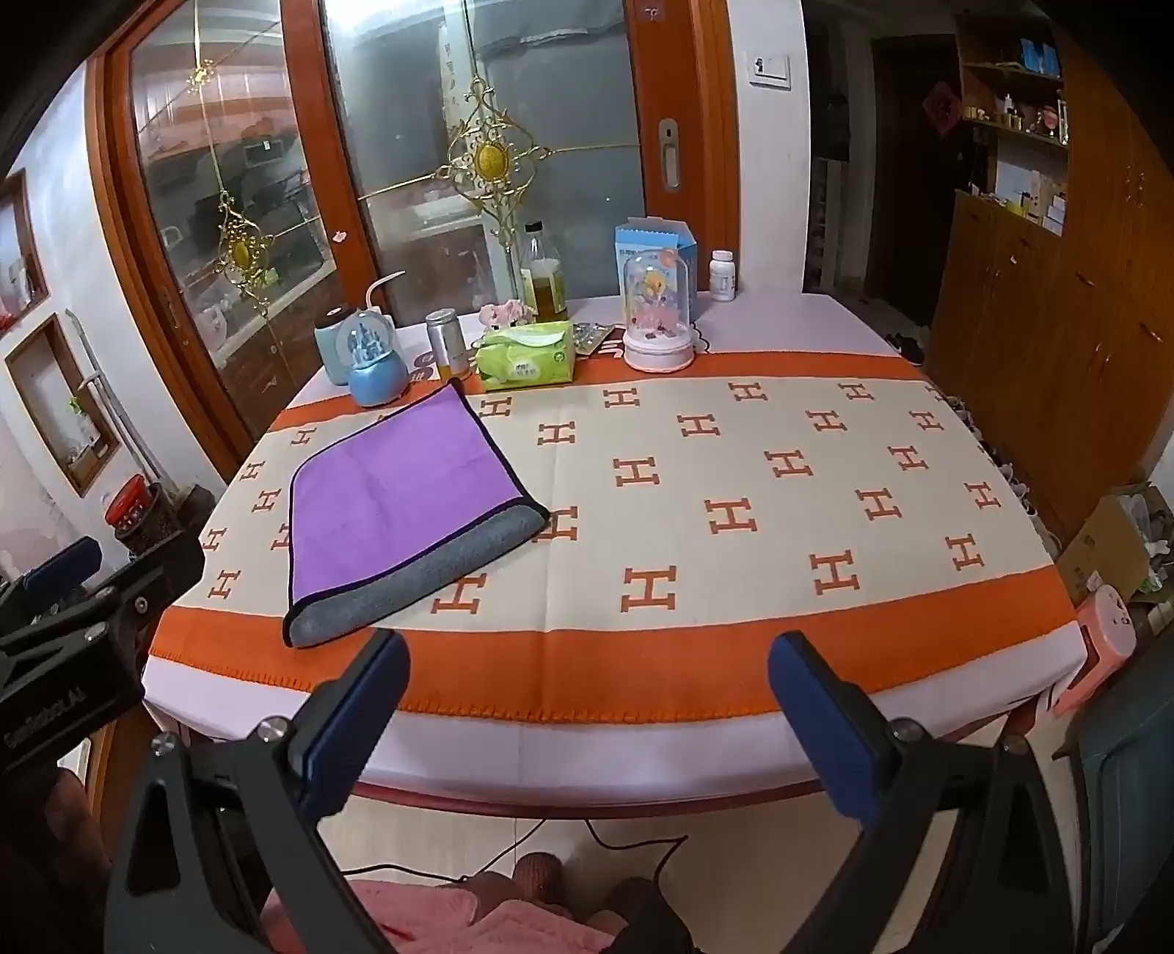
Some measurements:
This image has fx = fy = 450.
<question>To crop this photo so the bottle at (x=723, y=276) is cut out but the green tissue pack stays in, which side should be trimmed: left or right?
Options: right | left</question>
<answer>right</answer>
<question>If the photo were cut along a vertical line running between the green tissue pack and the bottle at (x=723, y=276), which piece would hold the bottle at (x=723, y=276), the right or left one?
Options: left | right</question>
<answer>right</answer>
